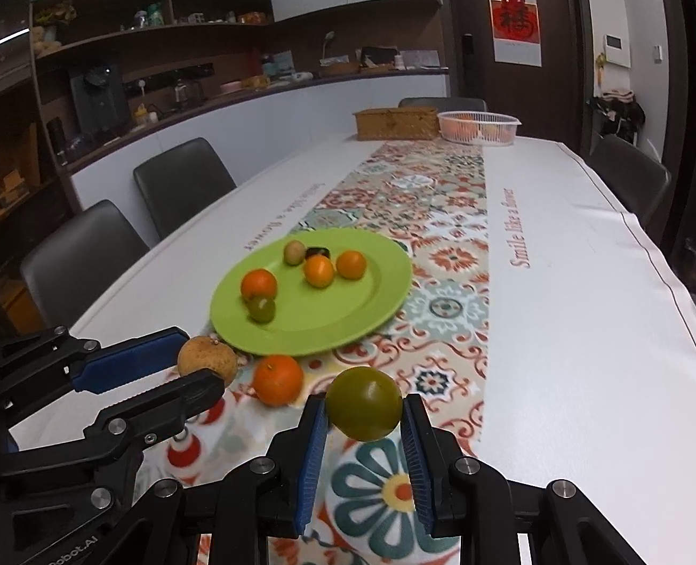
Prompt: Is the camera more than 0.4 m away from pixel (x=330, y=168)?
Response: yep

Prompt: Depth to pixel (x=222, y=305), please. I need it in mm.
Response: 337

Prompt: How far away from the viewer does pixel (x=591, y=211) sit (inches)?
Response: 17.7

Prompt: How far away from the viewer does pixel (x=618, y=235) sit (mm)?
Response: 382

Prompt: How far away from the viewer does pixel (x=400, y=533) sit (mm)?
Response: 150

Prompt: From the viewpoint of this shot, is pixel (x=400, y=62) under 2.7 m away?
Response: yep

